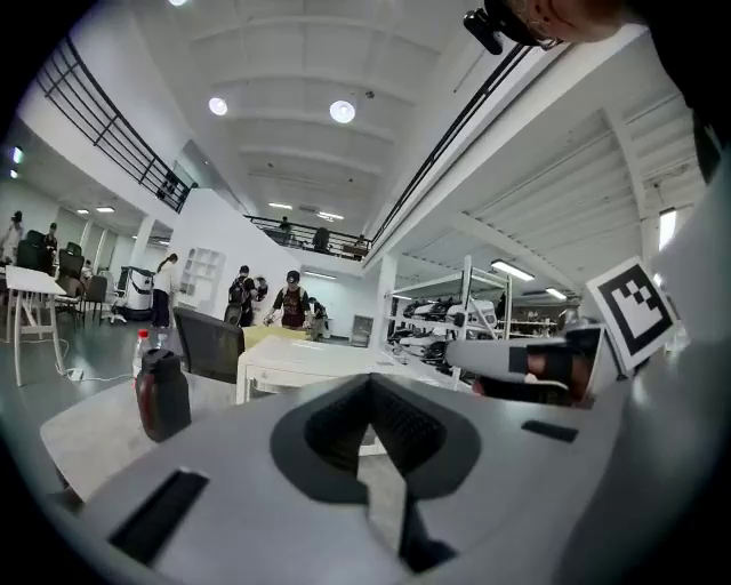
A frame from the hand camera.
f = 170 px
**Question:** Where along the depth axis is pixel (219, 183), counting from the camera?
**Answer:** 3.901 m.

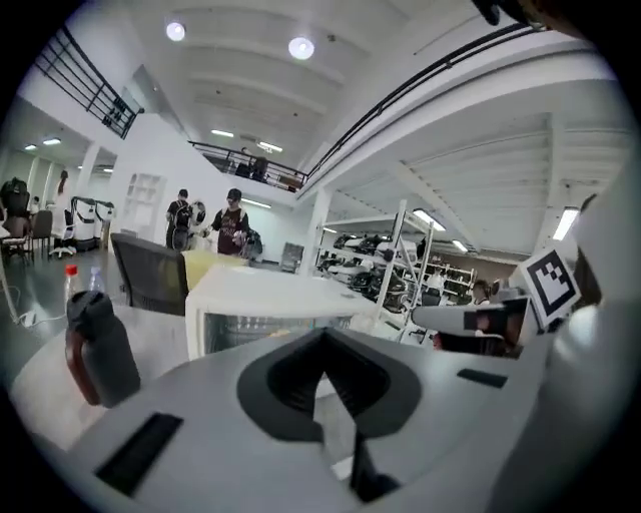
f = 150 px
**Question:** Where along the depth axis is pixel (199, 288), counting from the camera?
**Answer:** 0.213 m.

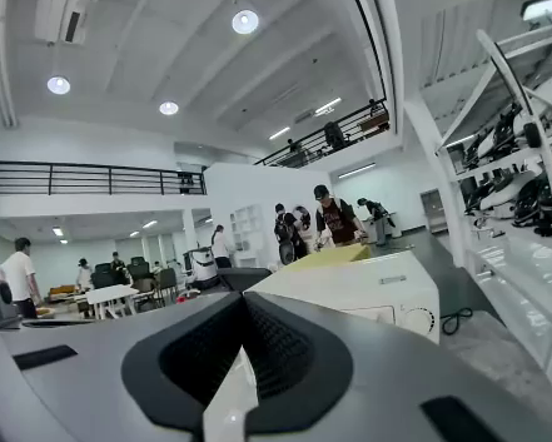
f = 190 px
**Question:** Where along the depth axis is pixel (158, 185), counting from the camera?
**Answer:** 4.375 m.

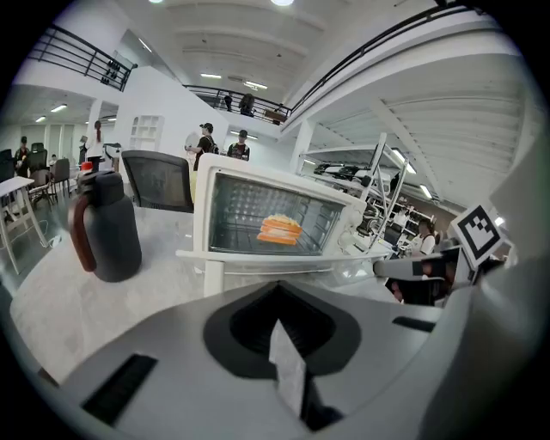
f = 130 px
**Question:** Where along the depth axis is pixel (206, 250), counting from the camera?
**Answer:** 0.242 m.

